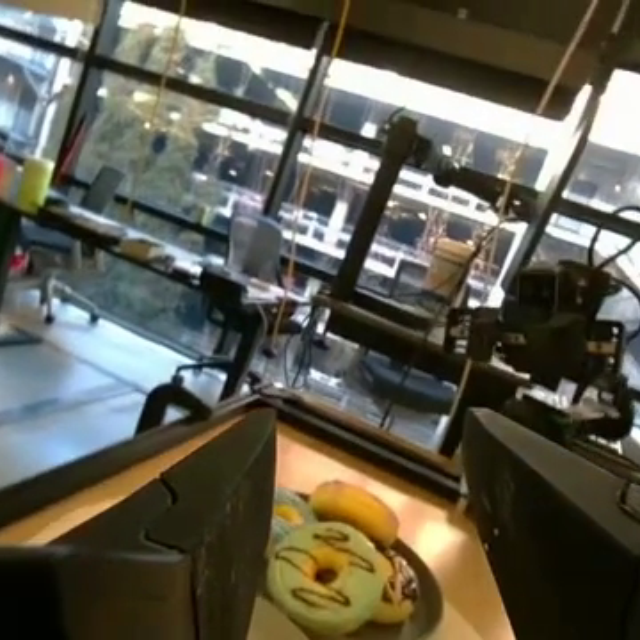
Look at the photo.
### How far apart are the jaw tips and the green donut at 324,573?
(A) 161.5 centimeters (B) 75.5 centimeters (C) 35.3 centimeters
C

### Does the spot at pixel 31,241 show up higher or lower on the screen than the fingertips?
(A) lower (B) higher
B

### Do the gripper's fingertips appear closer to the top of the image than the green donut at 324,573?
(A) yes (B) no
A

